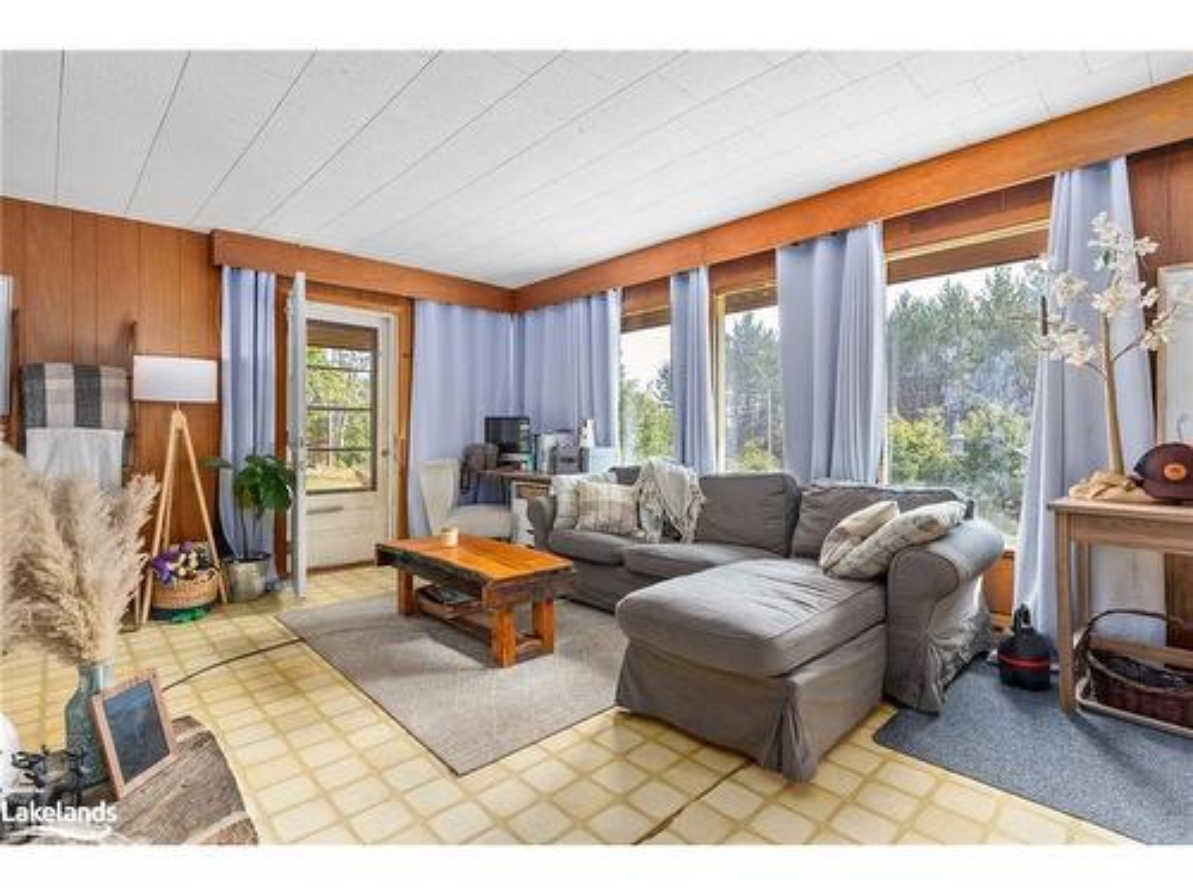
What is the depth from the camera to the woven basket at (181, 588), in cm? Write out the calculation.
Edges: (151, 596), (219, 586)
Physical size across the line of sight ~ 38.5 cm
Size in the image = sqrt((219 - 151)**2 + (596 - 586)**2) = 69 px
Focal length ~ 580 px
Depth = focal length * physical size / size in the image = 580 * 38.5 / 69 = 323.6 cm
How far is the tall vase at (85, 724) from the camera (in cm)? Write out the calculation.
Edges: (90, 664), (85, 784)
Physical size across the line of sight ~ 18.8 cm
Size in the image = sqrt((90 - 85)**2 + (784 - 664)**2) = 120 px
Depth = focal length * physical size / size in the image = 580 * 18.8 / 120 = 90.9 cm
